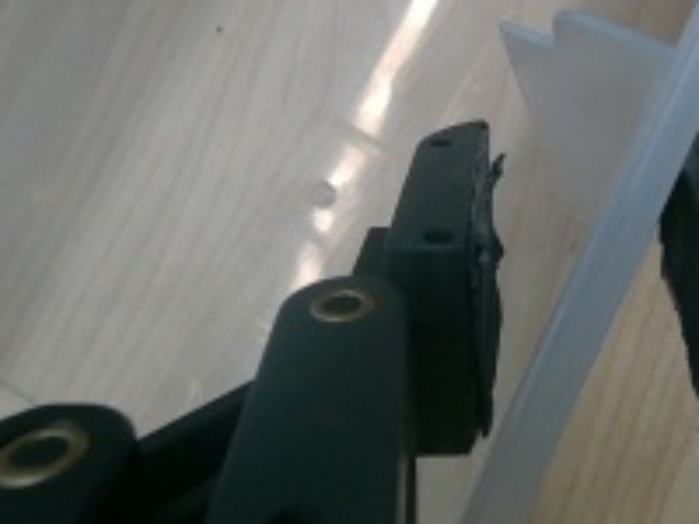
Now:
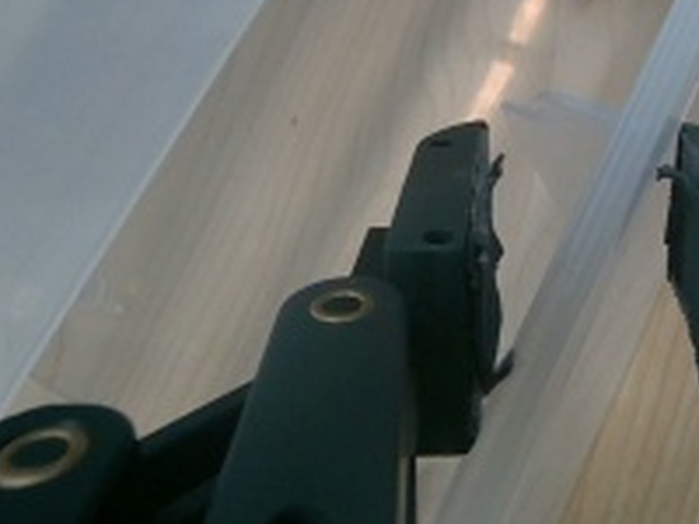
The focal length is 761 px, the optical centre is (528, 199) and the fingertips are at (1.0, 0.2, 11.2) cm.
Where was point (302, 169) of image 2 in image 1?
[228, 86]
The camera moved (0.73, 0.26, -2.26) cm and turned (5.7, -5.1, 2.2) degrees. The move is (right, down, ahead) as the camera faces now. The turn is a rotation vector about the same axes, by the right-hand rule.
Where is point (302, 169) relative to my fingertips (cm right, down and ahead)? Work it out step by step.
In image 1: (228, 86)
Lens distortion: small
With the camera's turn undone = (228, 86) rotated by (-5.7, 5.1, -2.2) degrees = (304, 175)
Parallax in y = 175 - 169 = 6 px, too small to triangulate
Depth ≈ 21.4 cm
Right of the camera = (x - centre x) * depth / focal length = (302 - 528) * 21.4 / 761 = -6.4 cm
Down from the camera = (y - centre y) * depth / focal length = (169 - 199) * 21.4 / 761 = -0.8 cm
Offset = (right, down, depth) - fingertips = (-6.4, -0.8, 21.4) - (1.0, 0.2, 11.2) = (-7.4, -1.0, 10.2) cm
Is that point where the fingertips would close? no
